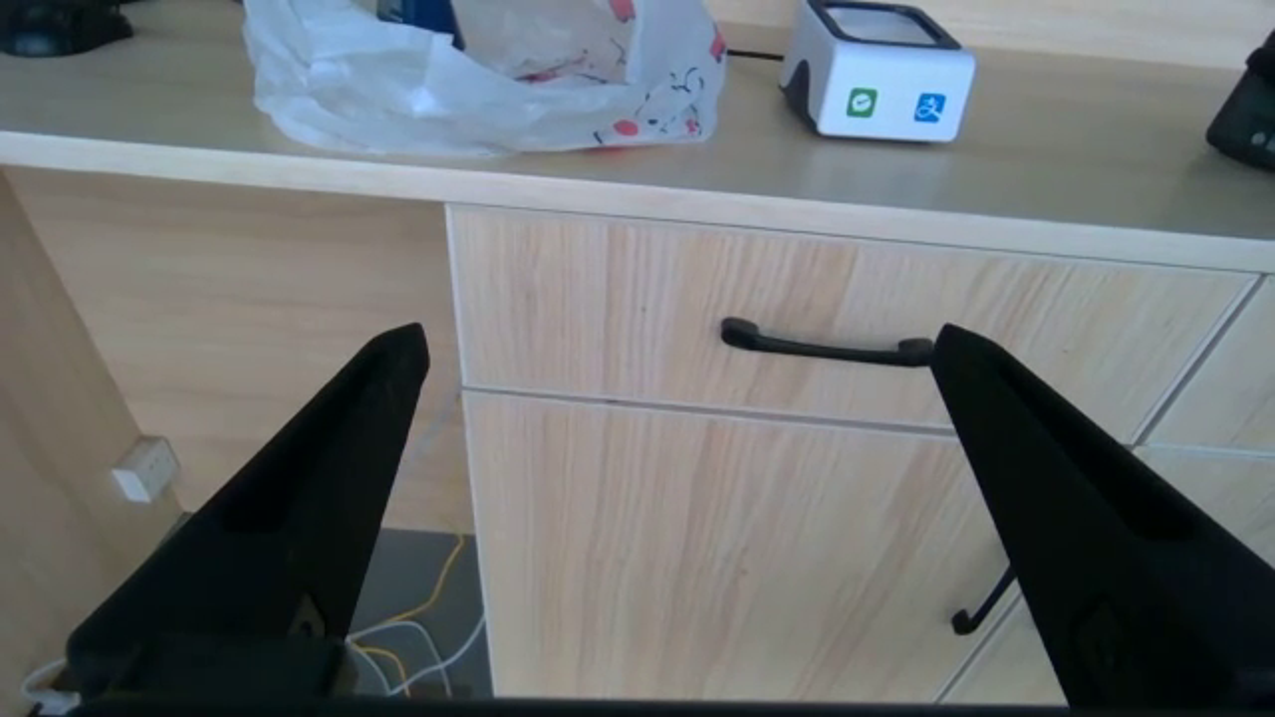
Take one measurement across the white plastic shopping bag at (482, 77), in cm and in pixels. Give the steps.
True span ≈ 28.1 cm
Edge pixels: (257, 77), (724, 77)
Span in the image = 724 − 257 = 467 px
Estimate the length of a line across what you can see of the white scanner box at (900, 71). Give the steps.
True span ≈ 12.6 cm
Edge pixels: (784, 65), (973, 76)
Span in the image = √((973 − 784)² + (76 − 65)²) = 189 px
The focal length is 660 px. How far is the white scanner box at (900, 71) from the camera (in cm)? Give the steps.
Distance = focal length × true span ÷ span in the image = 660 × 12.6 ÷ 189 = 44.0 cm
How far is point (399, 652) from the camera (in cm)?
109.4
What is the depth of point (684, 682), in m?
0.651
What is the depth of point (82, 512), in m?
1.054
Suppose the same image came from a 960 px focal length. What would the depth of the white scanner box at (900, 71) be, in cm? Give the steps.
Distance = focal length × true span ÷ span in the image = 960 × 12.6 ÷ 189 = 64.0 cm
